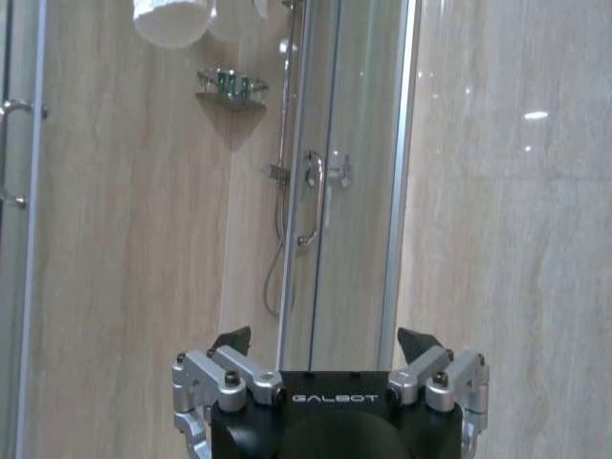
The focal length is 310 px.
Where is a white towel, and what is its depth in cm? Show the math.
Location: (168, 23)
Edges: (135, 24), (207, 24)
Size in the image = 207 - 135 = 72 px
True size: about 10.0 cm
Depth = focal length * true size / size in the image = 310 * 10.0 / 72 = 43.1 cm
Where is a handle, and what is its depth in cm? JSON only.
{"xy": [313, 157], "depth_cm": 63.3}
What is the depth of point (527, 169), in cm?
72.9
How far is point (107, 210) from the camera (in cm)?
104.5
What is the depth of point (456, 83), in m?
0.83
